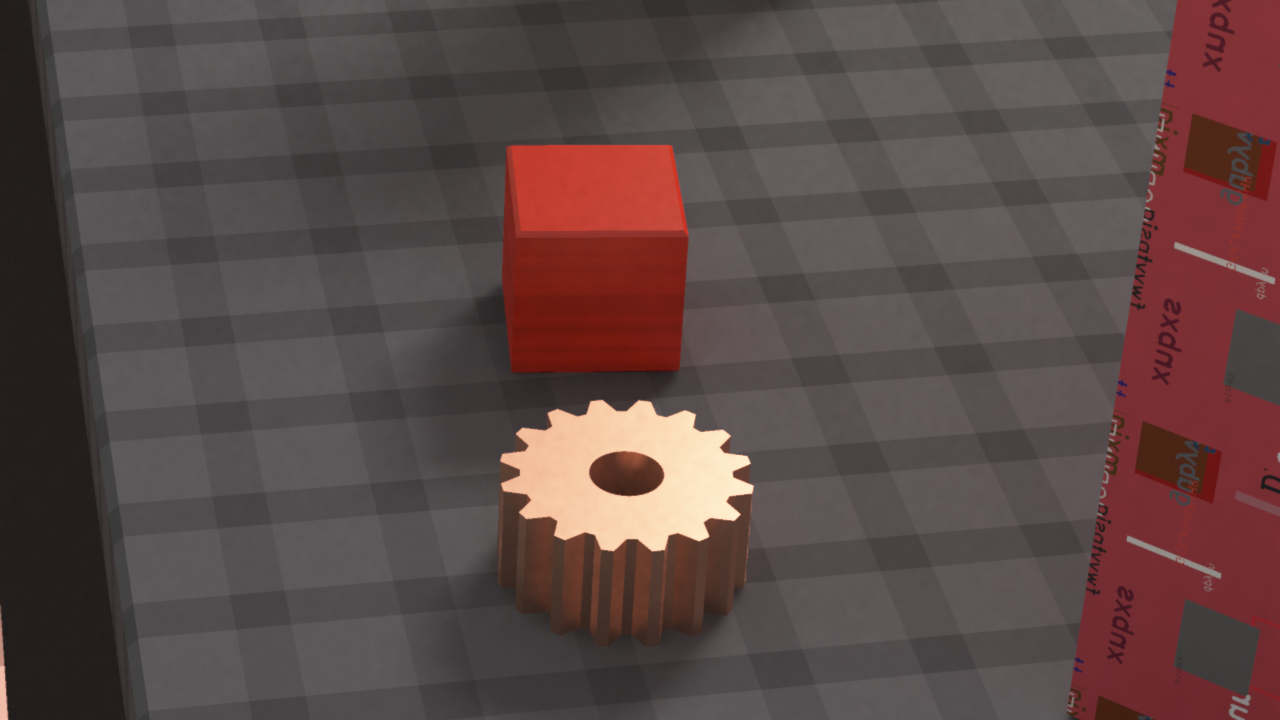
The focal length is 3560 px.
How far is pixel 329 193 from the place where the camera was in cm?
73.7

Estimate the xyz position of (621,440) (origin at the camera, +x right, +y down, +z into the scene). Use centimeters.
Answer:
(-0.3, 1.4, 63.5)

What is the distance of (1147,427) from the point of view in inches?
22.51

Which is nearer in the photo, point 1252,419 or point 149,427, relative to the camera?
point 1252,419

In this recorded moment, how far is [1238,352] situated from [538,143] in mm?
237

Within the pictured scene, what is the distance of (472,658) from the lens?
61.6 cm

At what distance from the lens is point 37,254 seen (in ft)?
4.140

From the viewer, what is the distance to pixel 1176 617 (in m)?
0.587

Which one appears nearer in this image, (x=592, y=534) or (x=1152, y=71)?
(x=592, y=534)

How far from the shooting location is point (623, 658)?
2.027 feet

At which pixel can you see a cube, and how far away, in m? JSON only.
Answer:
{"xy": [593, 258], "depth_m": 0.672}

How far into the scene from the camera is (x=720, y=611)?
0.629 metres

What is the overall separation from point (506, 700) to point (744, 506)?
55mm

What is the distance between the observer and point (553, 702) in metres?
0.607

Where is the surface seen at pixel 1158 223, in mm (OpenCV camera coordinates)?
(80, -21, 552)

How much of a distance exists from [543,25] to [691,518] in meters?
0.211

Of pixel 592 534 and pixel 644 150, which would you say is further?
pixel 644 150

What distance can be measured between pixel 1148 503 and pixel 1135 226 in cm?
17.2
